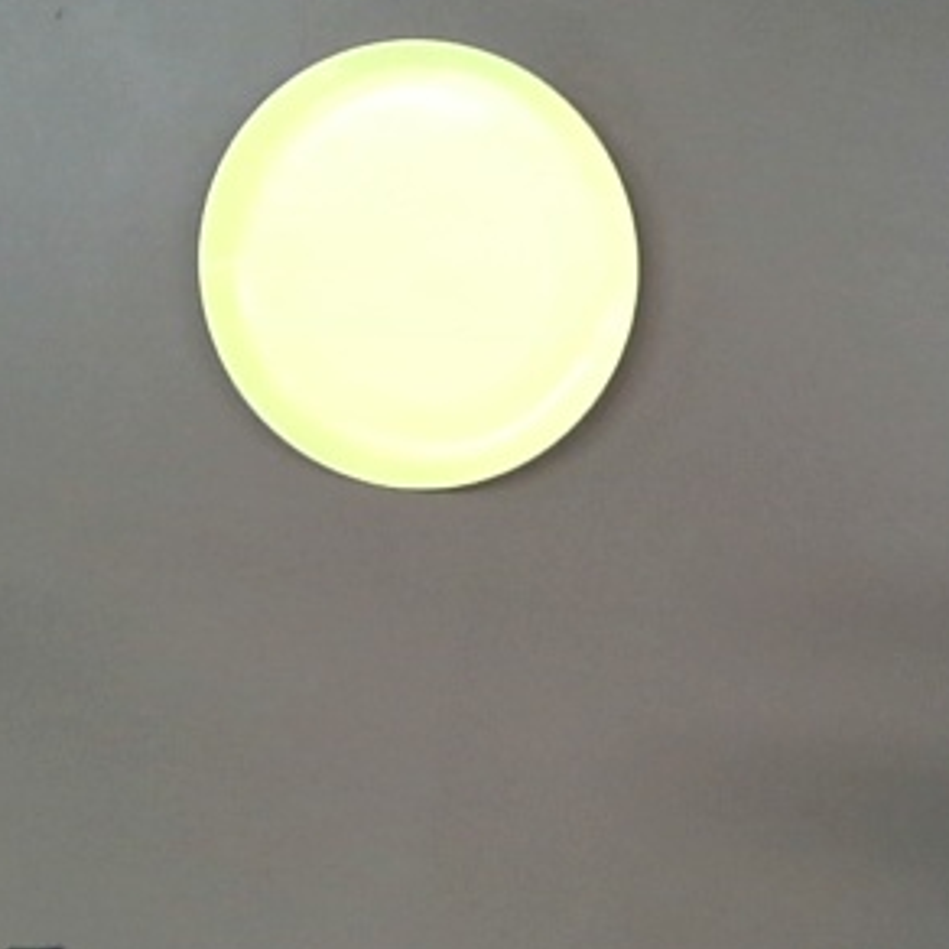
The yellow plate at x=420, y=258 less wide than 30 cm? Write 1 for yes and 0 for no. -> 1
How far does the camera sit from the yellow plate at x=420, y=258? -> Close to 21.2 in.
